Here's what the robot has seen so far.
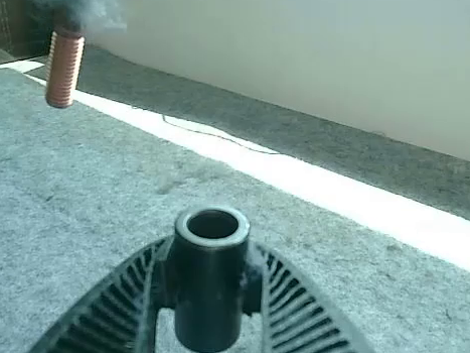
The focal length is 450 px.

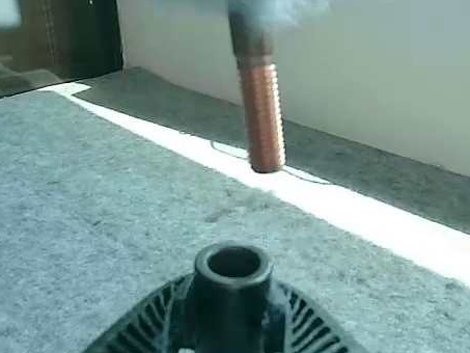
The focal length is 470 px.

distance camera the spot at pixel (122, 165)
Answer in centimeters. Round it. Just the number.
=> 48
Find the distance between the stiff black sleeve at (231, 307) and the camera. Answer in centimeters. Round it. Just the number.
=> 11
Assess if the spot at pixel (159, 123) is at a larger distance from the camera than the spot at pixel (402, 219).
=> yes
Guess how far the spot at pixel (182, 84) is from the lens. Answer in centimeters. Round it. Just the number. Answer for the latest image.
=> 72
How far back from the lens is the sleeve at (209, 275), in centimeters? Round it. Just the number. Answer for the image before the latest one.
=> 11
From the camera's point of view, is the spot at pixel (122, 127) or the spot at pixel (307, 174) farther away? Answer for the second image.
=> spot at pixel (122, 127)
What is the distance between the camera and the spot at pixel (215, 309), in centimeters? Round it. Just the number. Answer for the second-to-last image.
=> 12
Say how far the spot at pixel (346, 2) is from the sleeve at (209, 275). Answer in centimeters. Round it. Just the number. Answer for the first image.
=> 42
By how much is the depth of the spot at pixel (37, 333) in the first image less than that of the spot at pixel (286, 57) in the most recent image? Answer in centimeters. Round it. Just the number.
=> 30
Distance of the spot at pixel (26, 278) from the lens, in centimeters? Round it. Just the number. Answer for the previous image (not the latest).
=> 30
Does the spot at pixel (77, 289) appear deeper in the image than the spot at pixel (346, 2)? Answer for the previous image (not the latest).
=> no
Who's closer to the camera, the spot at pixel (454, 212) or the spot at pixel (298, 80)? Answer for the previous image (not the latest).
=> spot at pixel (454, 212)
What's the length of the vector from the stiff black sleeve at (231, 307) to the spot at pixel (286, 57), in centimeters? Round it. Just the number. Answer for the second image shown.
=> 49
